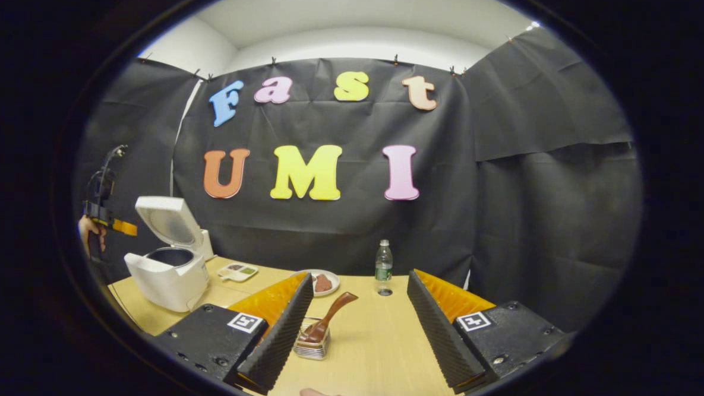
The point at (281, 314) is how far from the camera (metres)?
~0.081 metres

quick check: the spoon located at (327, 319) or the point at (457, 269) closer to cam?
the spoon located at (327, 319)

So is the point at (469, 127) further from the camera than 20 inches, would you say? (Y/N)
Y

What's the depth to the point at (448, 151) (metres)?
~0.894 metres

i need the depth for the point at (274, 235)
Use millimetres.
~896 millimetres

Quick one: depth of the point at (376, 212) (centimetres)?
~89.4 centimetres

